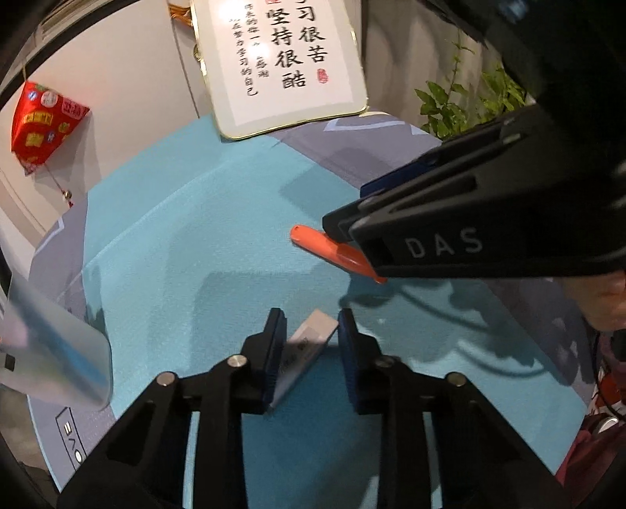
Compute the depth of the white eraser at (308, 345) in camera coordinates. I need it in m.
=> About 0.114 meters
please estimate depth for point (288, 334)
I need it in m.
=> About 0.125 meters
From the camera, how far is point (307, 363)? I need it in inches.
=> About 4.4 inches
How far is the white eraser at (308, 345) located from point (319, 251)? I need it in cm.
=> About 5.7 centimeters
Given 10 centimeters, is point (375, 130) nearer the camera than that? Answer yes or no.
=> No
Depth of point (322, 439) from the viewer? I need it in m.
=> About 0.091 meters
